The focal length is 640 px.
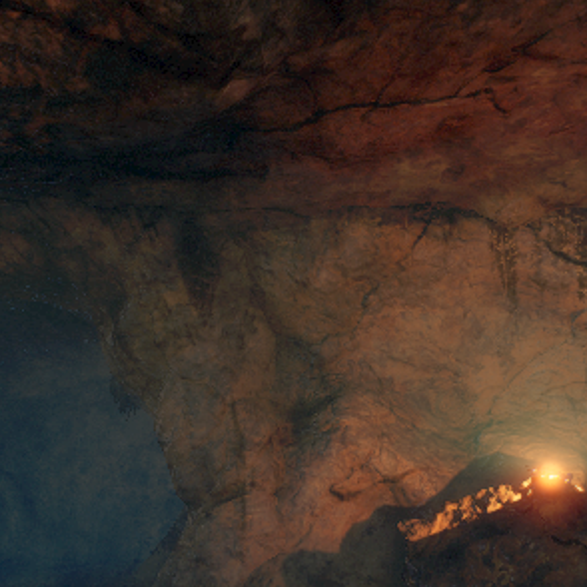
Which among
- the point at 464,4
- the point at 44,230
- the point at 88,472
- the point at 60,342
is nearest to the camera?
the point at 464,4

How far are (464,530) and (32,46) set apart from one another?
622 cm

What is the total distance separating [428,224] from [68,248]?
482 centimetres

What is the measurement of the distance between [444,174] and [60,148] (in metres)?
4.45

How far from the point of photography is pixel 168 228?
870 centimetres

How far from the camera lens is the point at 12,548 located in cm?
1603

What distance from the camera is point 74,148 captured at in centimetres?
636

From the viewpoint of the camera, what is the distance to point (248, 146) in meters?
7.36

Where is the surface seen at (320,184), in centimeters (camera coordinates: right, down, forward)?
(39, -130, 821)

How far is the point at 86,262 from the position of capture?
9134mm

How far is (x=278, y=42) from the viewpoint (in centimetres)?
498

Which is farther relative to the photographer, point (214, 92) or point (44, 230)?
point (44, 230)

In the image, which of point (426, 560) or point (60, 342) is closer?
point (426, 560)

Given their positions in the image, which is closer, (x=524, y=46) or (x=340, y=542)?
(x=524, y=46)

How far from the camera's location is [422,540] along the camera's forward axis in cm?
730

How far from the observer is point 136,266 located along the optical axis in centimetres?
897

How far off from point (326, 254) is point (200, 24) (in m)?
5.14

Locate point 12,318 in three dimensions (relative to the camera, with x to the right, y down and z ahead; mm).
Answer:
(-5086, 565, 12623)

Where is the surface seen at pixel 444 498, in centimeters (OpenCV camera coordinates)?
(228, 309, 908)

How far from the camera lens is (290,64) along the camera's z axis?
5.45 m

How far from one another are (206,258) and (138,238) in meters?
1.04

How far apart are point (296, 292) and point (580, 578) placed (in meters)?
5.65

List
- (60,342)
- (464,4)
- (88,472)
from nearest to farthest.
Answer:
(464,4), (60,342), (88,472)
